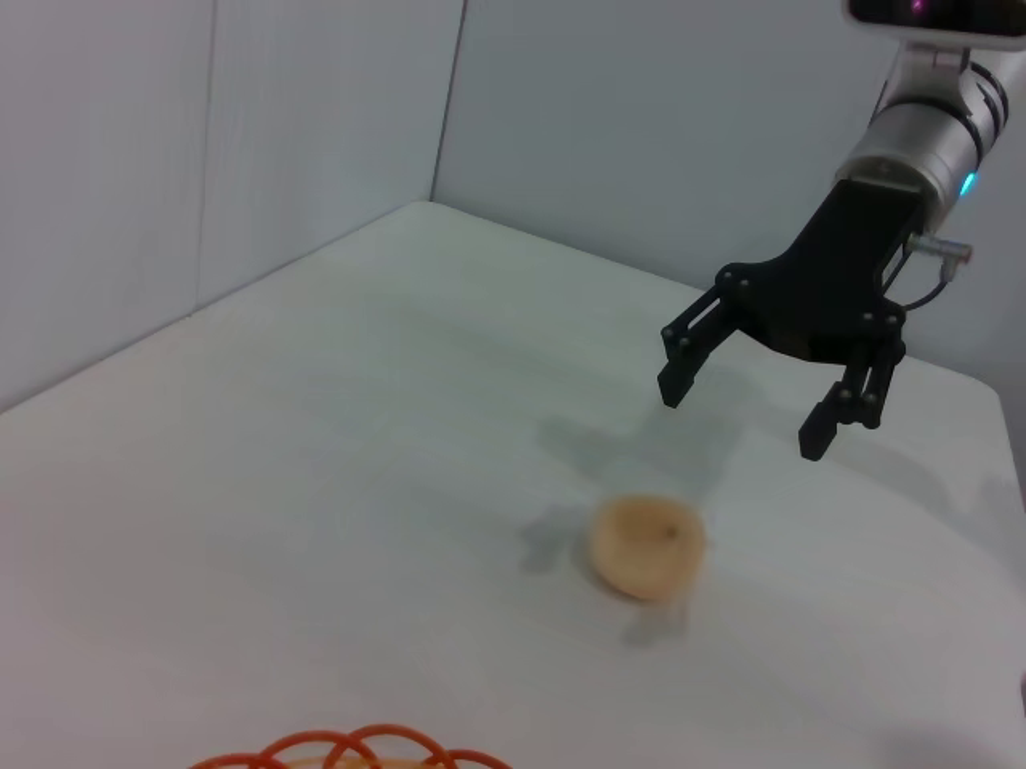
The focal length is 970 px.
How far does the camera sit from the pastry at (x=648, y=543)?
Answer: From the viewpoint of this photo, the pastry at (x=648, y=543) is 0.548 m away.
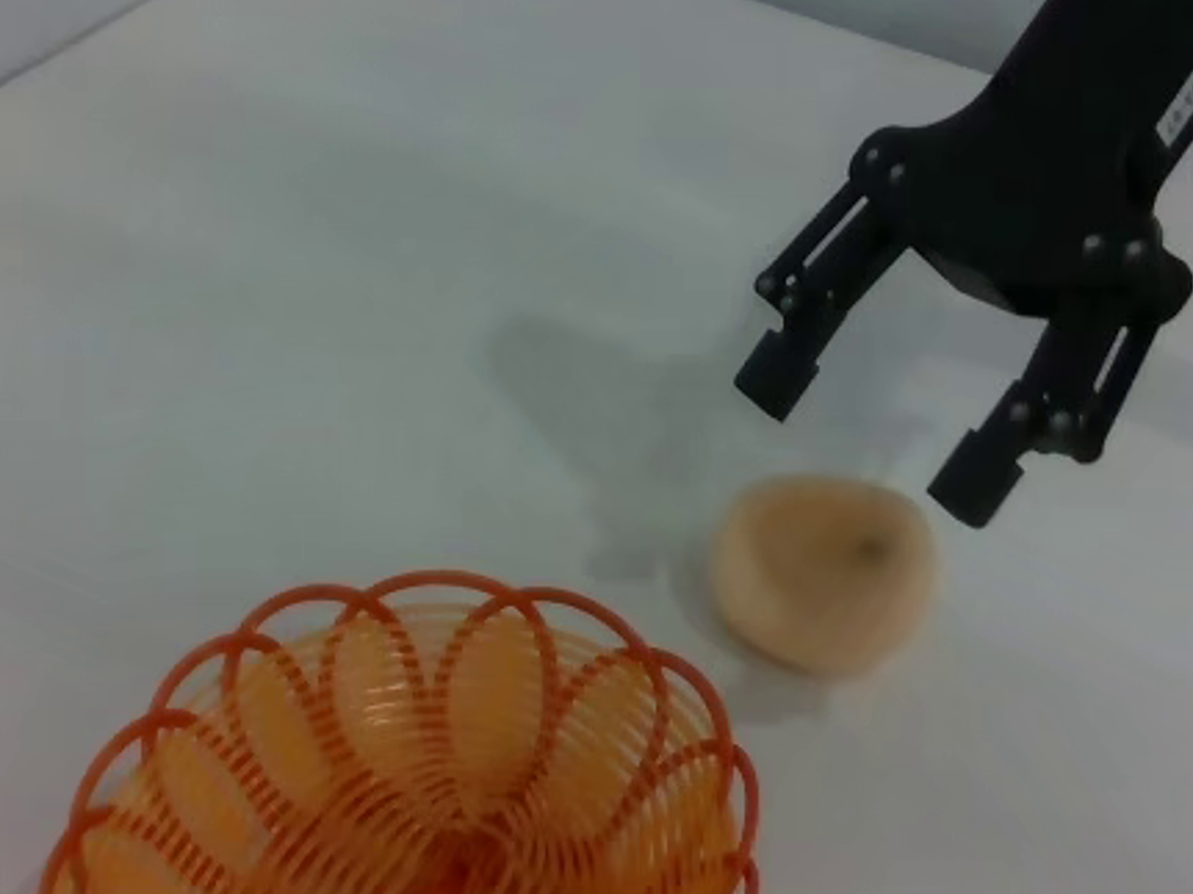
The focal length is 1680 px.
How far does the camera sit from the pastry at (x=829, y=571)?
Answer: From the viewpoint of this photo, the pastry at (x=829, y=571) is 0.500 m away.
